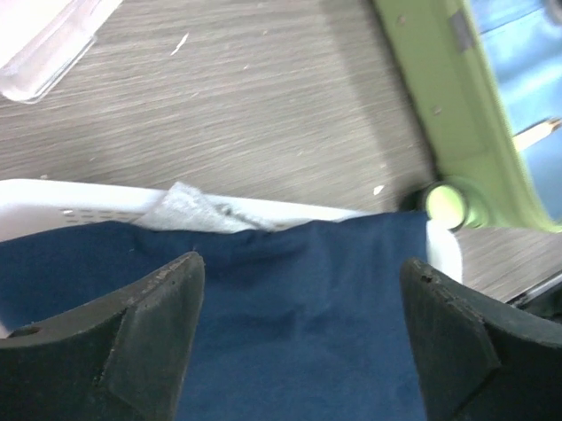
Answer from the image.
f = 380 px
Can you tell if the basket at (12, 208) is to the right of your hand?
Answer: No.
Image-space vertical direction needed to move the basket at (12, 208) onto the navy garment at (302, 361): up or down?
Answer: down
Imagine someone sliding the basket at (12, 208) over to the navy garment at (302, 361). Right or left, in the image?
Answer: right
